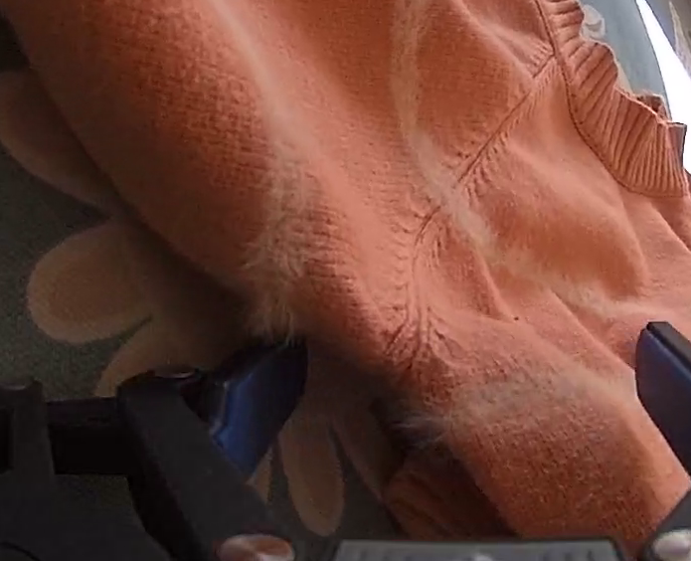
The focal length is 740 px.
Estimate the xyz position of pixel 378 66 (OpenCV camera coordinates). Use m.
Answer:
(0.009, -0.060, 0.203)

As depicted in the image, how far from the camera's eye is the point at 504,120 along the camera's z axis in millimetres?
250

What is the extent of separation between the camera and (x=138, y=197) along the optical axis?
12.3 centimetres

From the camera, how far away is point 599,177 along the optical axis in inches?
13.02

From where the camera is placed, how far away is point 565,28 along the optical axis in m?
0.32

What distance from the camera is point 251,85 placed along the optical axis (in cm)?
11.8

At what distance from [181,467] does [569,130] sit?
0.28 m

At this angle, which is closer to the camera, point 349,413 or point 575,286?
point 349,413

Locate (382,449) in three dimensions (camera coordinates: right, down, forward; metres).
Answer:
(0.008, 0.041, 0.179)

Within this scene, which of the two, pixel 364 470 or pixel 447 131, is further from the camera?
pixel 447 131

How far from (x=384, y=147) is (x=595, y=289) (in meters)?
0.13

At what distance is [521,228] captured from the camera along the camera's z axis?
249mm

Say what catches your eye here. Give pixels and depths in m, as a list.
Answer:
- orange sweater (303, 47): 0.184 m

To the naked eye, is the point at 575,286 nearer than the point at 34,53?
No

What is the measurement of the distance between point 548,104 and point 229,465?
0.25 metres

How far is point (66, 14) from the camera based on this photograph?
100 millimetres

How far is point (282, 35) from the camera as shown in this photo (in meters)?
0.18

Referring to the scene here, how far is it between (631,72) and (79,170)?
412 millimetres
